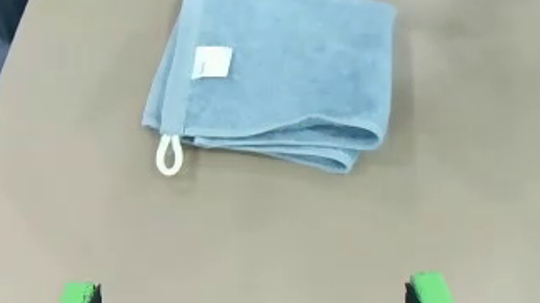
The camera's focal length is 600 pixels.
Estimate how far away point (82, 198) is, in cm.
45.8
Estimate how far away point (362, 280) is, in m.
0.438
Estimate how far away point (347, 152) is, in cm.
47.3
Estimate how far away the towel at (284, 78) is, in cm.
50.7
